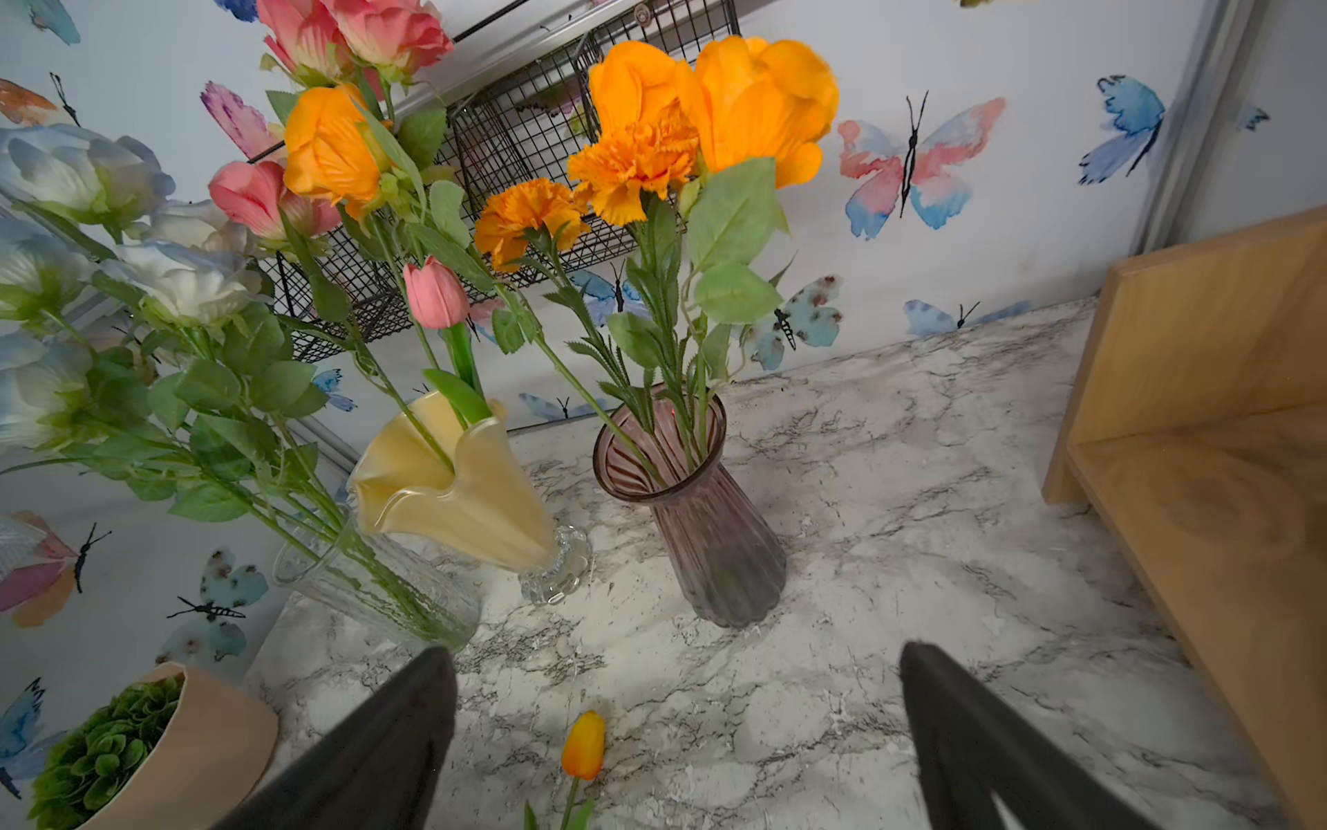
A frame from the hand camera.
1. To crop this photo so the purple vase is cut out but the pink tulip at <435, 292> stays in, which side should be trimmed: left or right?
right
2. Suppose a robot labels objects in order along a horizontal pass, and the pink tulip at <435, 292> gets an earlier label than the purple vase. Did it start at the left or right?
left
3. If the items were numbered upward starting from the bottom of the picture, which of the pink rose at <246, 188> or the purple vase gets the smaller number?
the purple vase
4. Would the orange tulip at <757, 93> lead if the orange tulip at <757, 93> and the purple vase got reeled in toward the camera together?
yes
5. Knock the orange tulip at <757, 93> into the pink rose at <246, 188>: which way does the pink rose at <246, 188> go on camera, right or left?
left
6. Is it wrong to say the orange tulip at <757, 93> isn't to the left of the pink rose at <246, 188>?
no
